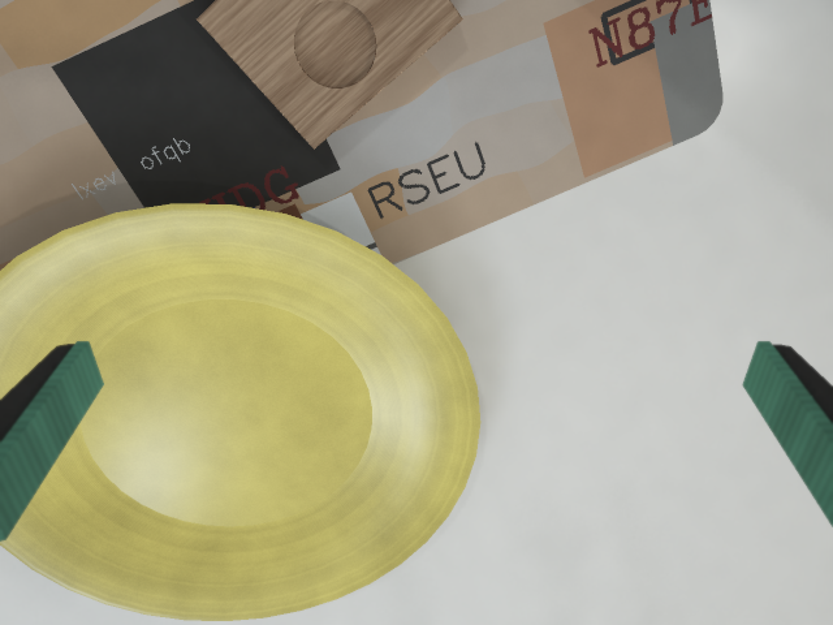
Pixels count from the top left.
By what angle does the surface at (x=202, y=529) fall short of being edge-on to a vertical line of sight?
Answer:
75 degrees
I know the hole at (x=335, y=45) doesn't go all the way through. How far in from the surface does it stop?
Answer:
0.003m
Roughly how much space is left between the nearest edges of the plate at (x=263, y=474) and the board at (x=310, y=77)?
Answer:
0.028m
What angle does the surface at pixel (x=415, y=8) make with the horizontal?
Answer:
0 degrees
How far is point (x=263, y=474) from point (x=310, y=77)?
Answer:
0.206m
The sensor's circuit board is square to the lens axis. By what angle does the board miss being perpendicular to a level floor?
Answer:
60 degrees
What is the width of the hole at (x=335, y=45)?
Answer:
0.031m
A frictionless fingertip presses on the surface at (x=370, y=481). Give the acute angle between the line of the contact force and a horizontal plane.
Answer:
72 degrees
